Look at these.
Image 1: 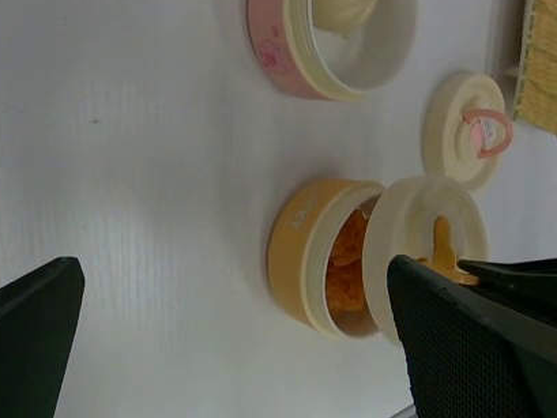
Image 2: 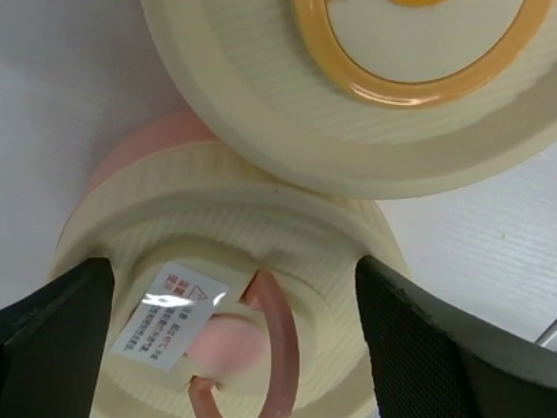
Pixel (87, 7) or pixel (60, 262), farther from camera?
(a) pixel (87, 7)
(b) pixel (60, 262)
(a)
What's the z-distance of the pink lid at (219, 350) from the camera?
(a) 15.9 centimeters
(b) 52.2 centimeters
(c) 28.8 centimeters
(a)
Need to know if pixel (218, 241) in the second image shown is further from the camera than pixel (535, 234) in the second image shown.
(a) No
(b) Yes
(a)
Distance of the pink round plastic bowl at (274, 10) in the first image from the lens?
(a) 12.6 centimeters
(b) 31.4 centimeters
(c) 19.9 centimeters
(b)
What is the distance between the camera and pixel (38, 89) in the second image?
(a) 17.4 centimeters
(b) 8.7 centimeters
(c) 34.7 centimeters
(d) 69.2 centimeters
(a)
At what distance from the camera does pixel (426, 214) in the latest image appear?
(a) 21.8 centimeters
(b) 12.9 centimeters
(a)
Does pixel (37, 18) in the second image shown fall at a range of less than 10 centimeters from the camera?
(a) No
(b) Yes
(a)
